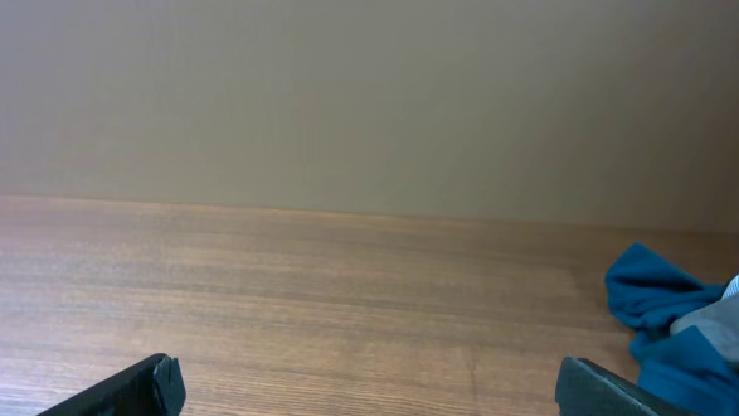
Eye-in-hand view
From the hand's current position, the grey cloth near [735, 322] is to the right.
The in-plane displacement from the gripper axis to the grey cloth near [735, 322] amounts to 0.294 m to the right and 0.135 m down.
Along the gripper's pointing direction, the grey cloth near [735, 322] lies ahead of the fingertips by 0.195 m.
